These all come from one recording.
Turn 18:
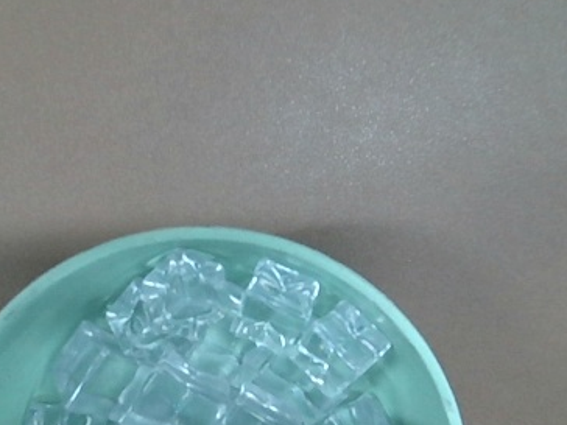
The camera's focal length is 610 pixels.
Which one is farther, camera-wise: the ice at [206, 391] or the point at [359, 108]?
The point at [359, 108]
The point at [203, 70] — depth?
7.6 inches
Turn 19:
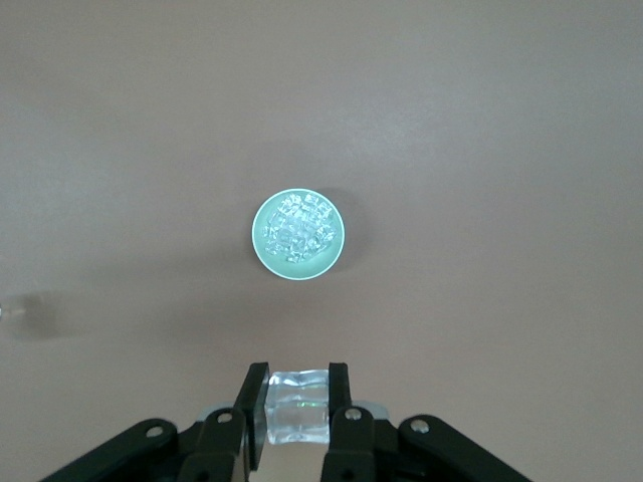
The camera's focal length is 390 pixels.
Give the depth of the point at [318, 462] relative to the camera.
26.7 inches
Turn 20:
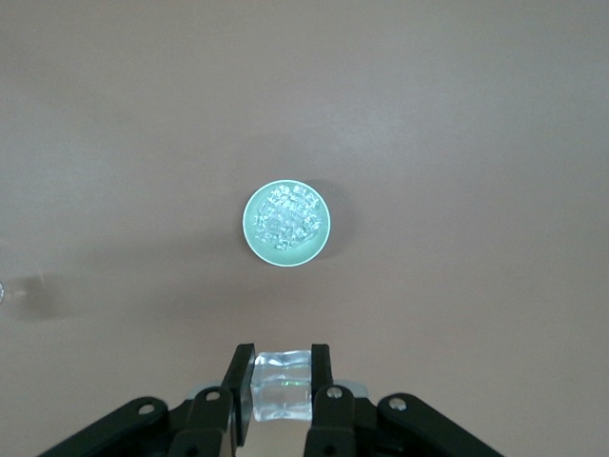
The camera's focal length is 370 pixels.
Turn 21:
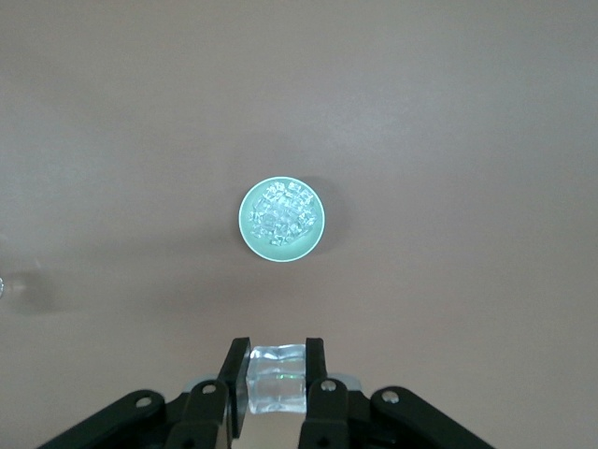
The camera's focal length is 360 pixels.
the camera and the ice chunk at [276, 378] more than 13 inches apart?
Nope
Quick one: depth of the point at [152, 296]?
25.2 inches
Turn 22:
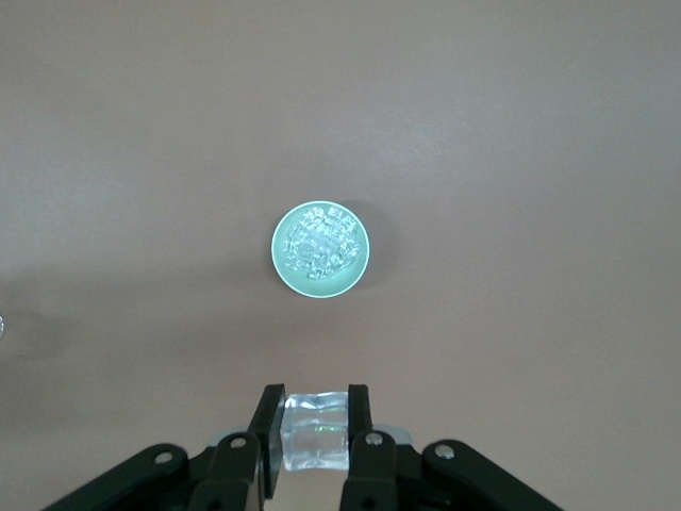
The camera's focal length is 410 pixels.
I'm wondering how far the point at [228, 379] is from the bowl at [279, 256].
8.9 inches
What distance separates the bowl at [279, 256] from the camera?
22.9 inches
